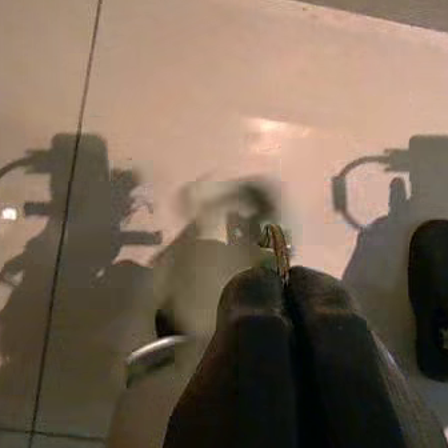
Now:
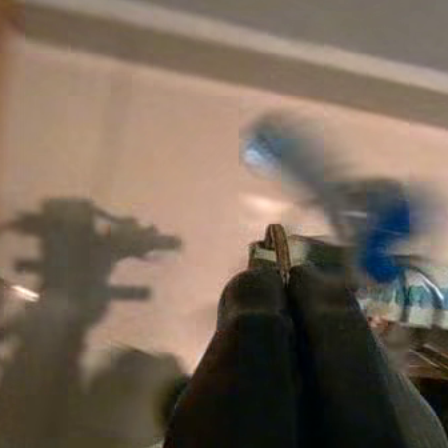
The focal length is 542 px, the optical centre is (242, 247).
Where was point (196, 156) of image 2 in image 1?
[184, 65]
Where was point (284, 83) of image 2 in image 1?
out of view
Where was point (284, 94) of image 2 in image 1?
out of view
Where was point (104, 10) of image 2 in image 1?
out of view
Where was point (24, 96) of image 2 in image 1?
out of view
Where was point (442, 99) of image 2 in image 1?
out of view
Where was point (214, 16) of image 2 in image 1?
out of view
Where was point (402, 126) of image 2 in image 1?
[401, 28]
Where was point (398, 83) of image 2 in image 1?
out of view
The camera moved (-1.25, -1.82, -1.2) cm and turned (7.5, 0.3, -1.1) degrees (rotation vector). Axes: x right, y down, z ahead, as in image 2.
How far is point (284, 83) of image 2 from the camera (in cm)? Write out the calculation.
Match in image 1: out of view, so can't triangulate
Depth by eye ≈ 65.0 cm
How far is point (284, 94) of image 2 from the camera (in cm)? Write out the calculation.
Match in image 1: out of view, so can't triangulate
Depth by eye ≈ 67.8 cm
